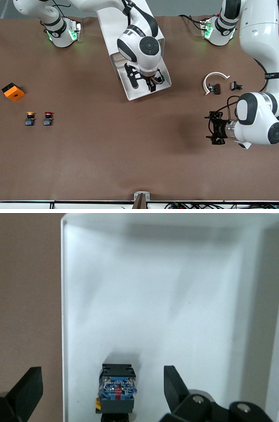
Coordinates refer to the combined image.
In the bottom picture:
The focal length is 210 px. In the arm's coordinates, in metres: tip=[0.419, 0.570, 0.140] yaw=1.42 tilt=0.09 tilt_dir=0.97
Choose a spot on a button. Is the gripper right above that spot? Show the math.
Button: at (115, 387)
Where the gripper would land: (101, 340)
Gap right in the picture ~ 0.013 m
Gap up in the picture ~ -0.039 m
Picture right, in the arm's axes = (cos(yaw), sin(yaw)) = (cos(1.42), sin(1.42)) = (0.150, 0.989)
Picture up, in the arm's axes = (-sin(yaw), cos(yaw)) = (-0.989, 0.150)
Move = gap right * picture right + gap up * picture up = 0.013 * (0.150, 0.989) + (-0.039) * (-0.989, 0.150) = (0.041, 0.007) m
Goal = tip + move = (0.419, 0.570) + (0.041, 0.007) = (0.460, 0.577) m
Distance to move = sqrt(0.041**2 + 0.007**2) = 0.042 m
Lined up (within 0.02 m)? 0.042 >= 0.02, so no
